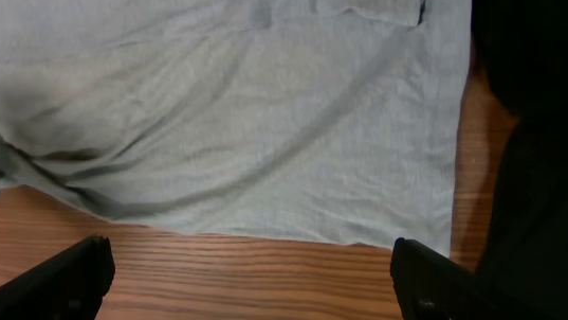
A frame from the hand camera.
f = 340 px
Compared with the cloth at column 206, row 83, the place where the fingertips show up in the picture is lower.
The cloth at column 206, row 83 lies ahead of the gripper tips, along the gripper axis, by 20 cm.
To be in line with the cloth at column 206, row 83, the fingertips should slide 4 cm to the left.
